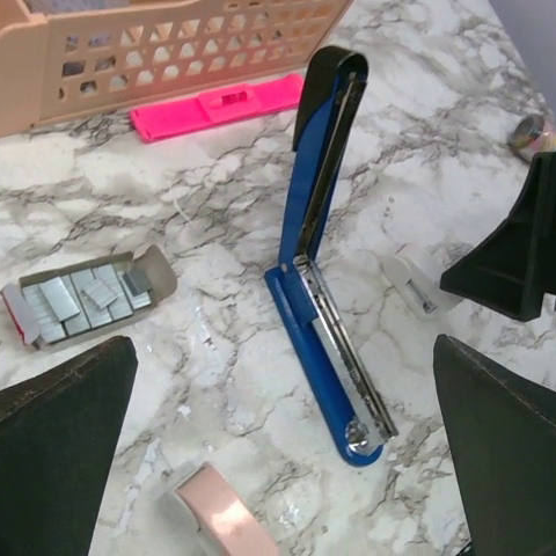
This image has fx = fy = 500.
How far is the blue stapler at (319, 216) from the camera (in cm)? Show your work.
Physical size ~ 24.3 cm
Opposite edges: (308, 66), (337, 448)
Size in pixels = sqrt((337 - 308)**2 + (448 - 66)**2) = 383 px
Distance from the camera = focal length * physical size / size in pixels = 500 * 24.3 / 383 = 31.7 cm
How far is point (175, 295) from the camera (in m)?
0.327
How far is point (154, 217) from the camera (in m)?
0.338
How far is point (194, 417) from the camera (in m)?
0.305
